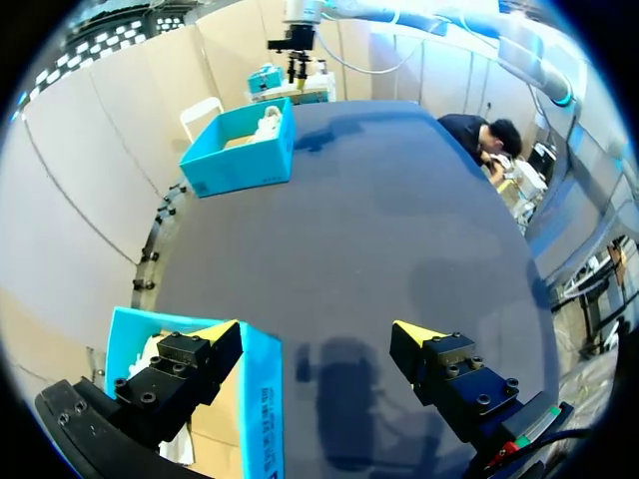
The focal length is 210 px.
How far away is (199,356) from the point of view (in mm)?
65

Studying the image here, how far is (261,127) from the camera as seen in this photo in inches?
23.17

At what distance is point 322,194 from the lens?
0.518 metres

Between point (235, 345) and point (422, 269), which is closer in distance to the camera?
point (235, 345)

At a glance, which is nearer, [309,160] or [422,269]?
[422,269]

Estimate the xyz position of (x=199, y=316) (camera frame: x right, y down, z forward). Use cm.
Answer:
(-24.4, 15.0, 37.0)

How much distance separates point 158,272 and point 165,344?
185.0 cm

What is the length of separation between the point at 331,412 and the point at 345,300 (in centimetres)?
20.0

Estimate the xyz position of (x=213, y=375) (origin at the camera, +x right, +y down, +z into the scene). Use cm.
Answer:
(-4.6, 5.8, 7.2)

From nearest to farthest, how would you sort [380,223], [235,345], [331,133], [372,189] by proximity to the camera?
1. [235,345]
2. [380,223]
3. [372,189]
4. [331,133]

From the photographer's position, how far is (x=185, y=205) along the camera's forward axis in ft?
5.982

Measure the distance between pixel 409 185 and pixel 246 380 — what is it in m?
0.549

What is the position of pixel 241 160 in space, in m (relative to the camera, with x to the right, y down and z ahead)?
(-0.194, -0.215, 0.483)

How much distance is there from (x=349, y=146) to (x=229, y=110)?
2.561 metres

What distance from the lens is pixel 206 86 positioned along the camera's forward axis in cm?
194.0

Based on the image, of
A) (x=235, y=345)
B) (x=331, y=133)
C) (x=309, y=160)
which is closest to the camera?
(x=235, y=345)

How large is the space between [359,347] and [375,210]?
301mm

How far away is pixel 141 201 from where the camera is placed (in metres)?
1.425

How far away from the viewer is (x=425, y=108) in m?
1.723

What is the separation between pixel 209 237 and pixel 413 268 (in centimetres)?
47.8

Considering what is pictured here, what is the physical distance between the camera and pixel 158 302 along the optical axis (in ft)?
1.295

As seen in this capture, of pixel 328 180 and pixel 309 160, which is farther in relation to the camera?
pixel 309 160

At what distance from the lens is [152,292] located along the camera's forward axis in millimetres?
1291
